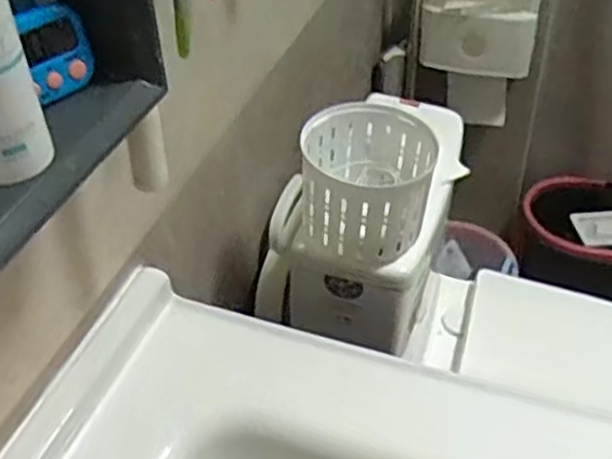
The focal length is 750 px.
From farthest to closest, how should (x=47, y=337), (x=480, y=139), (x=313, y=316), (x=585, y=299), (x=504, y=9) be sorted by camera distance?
1. (x=480, y=139)
2. (x=504, y=9)
3. (x=585, y=299)
4. (x=313, y=316)
5. (x=47, y=337)

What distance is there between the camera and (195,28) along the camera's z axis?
0.825 meters

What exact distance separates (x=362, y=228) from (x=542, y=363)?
0.633 metres

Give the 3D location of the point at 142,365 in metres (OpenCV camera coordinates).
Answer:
(-0.159, 0.132, 0.737)

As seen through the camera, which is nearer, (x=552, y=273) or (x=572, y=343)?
(x=572, y=343)

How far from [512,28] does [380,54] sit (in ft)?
0.891

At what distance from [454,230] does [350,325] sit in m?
0.728

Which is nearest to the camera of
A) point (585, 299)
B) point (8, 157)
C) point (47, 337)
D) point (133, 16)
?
point (8, 157)

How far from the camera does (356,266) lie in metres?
0.904

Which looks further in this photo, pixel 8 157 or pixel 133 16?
pixel 133 16

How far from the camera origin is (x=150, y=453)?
743mm

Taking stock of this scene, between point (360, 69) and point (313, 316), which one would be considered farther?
point (360, 69)

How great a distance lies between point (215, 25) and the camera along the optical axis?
840mm

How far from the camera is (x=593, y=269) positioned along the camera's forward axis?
5.698ft

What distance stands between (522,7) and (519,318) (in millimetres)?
625

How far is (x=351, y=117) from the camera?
0.912 m

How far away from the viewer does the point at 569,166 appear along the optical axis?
197.5 centimetres

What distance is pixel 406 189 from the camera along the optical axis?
838mm

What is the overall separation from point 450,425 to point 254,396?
0.184 m

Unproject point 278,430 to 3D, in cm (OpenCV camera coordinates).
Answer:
(-2.5, 18.5, 70.8)

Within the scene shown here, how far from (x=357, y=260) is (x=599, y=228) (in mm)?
1047

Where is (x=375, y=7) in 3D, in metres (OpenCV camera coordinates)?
(0.138, -0.443, 1.467)

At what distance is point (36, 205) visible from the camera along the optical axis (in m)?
0.502
